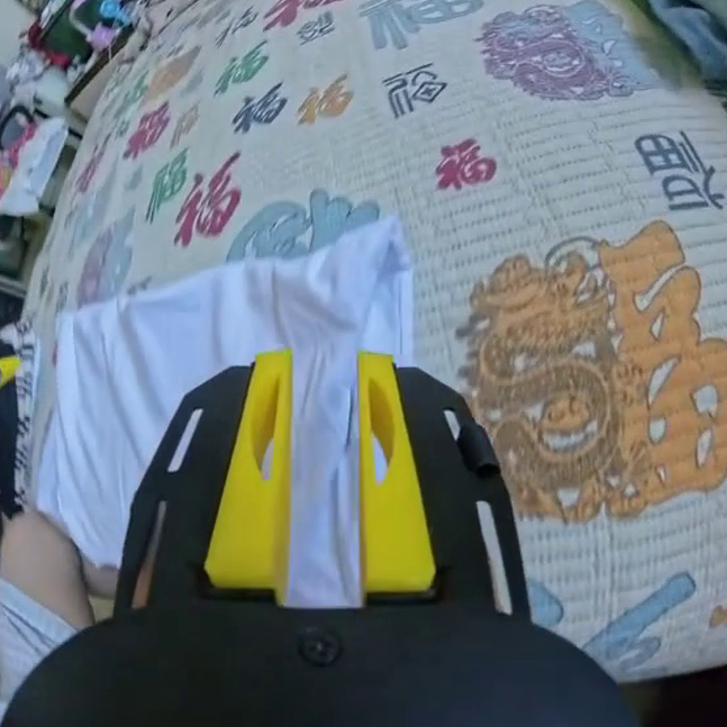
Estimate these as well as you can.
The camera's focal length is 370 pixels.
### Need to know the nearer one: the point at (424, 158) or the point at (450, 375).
the point at (450, 375)

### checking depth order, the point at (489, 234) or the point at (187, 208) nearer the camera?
the point at (489, 234)

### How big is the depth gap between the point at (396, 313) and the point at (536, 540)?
70 millimeters

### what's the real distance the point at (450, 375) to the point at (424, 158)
189 millimeters

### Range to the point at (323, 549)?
258 millimeters

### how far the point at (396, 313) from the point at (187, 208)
341 millimeters

